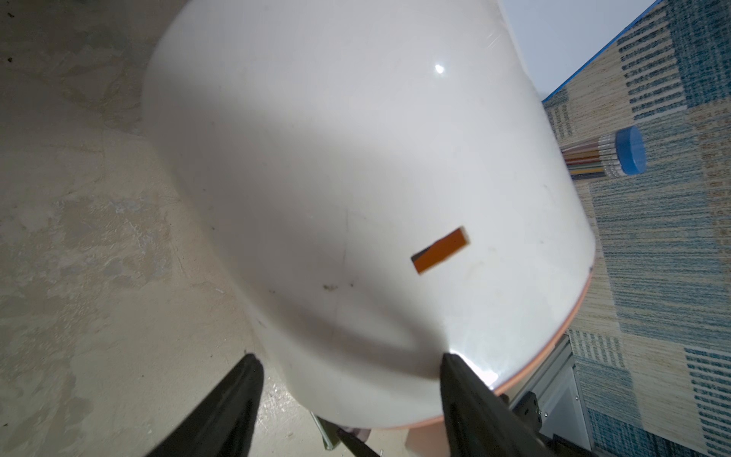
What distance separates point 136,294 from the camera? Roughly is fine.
229 mm

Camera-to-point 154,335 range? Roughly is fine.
232 mm

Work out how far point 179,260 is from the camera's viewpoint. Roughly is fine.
248 mm

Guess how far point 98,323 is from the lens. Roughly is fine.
214 mm

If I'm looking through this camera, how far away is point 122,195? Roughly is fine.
231 mm

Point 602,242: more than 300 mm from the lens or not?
Yes

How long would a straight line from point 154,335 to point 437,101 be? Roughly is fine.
289 mm

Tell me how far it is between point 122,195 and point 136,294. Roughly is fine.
85 mm

